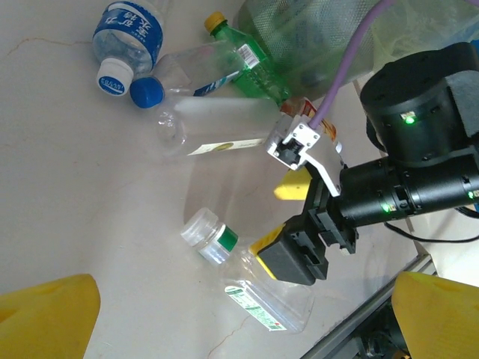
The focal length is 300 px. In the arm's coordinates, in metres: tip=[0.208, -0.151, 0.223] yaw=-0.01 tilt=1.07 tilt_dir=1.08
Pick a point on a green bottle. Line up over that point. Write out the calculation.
Green bottle: at (258, 80)
Where the gripper would land: (83, 306)
Gap right in the picture ~ 0.159 m
Gap up in the picture ~ 0.300 m
Picture right, in the arm's axes = (cos(yaw), sin(yaw)) = (cos(-0.01), sin(-0.01)) = (1.000, -0.010)
Picture up, in the arm's axes = (-sin(yaw), cos(yaw)) = (0.010, 1.000)
Move = gap right * picture right + gap up * picture up = 0.159 * (1.000, -0.010) + 0.300 * (0.010, 1.000) = (0.162, 0.298) m
Target = tip + move = (0.208, -0.151) + (0.162, 0.298) = (0.370, 0.147) m
Length of the move = sqrt(0.162**2 + 0.298**2) = 0.339 m
Lined up before the move (within 0.02 m)? 0.339 >= 0.02, so no
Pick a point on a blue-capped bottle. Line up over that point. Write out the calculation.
Blue-capped bottle: at (129, 33)
Where the gripper would land: (83, 306)
Gap right in the picture ~ -0.024 m (measured in the arm's xy plane; from this camera angle, the point appears right of the landing spot)
Gap up in the picture ~ 0.239 m
Picture right, in the arm's axes = (cos(yaw), sin(yaw)) = (cos(-0.01), sin(-0.01)) = (1.000, -0.010)
Picture up, in the arm's axes = (-sin(yaw), cos(yaw)) = (0.010, 1.000)
Move = gap right * picture right + gap up * picture up = -0.024 * (1.000, -0.010) + 0.239 * (0.010, 1.000) = (-0.022, 0.239) m
Target = tip + move = (0.208, -0.151) + (-0.022, 0.239) = (0.186, 0.088) m
Length of the move = sqrt((-0.022)**2 + 0.239**2) = 0.240 m
Lined up before the move (within 0.02 m)? 0.240 >= 0.02, so no
